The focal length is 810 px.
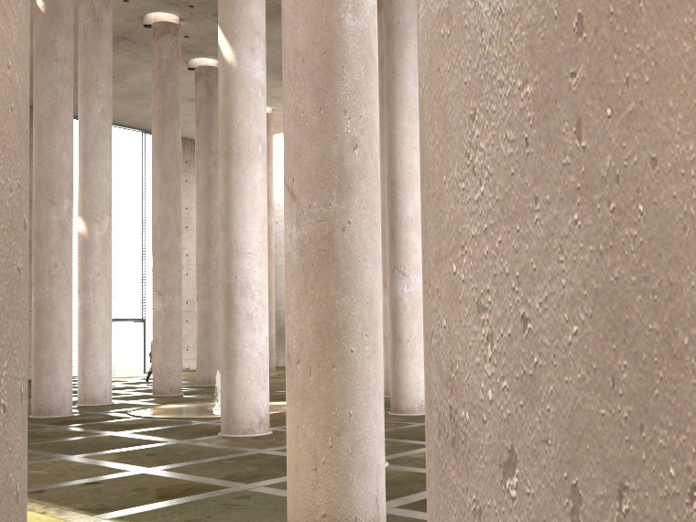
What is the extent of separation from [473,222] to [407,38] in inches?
611

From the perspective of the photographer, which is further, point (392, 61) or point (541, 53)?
point (392, 61)

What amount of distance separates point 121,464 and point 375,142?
619cm

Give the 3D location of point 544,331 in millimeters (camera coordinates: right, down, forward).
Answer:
(337, 122, 1372)

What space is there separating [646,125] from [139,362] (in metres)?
35.1

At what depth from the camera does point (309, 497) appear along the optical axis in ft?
20.4

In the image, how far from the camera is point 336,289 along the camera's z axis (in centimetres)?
631

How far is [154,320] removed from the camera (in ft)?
73.5

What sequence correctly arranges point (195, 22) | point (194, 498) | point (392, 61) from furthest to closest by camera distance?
1. point (195, 22)
2. point (392, 61)
3. point (194, 498)

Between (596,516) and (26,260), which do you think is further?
(26,260)

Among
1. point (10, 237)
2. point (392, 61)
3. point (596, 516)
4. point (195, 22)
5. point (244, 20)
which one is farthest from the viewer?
point (195, 22)

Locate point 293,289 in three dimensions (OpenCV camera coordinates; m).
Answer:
(-0.43, 0.23, 6.46)

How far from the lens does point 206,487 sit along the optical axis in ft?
29.0

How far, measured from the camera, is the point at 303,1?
6557mm

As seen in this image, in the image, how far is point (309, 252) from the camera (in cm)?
637

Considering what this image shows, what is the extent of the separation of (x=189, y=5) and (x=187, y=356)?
1830 centimetres

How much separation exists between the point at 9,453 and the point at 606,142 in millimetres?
1778

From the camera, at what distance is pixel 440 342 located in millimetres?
1577

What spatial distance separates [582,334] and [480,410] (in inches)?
9.6

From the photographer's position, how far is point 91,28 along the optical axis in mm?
20452

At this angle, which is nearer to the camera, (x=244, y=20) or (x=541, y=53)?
(x=541, y=53)

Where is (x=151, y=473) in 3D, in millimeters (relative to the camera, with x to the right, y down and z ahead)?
(-2349, 2554, 9819)

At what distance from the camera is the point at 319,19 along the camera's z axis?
6500mm
